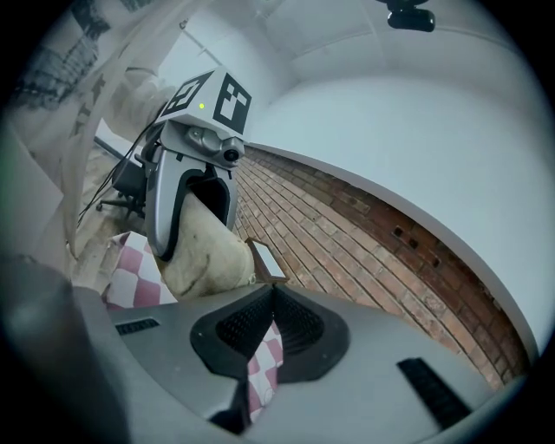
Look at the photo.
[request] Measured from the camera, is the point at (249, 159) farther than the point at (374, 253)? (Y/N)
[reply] Y
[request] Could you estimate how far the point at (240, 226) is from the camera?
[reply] Roughly 38.5 inches
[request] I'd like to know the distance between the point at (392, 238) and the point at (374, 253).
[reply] Roughly 3.8 inches
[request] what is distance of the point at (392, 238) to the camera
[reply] Roughly 16.5 inches
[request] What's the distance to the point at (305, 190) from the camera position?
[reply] Roughly 30.6 inches
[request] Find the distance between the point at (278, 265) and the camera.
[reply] Roughly 20.7 inches
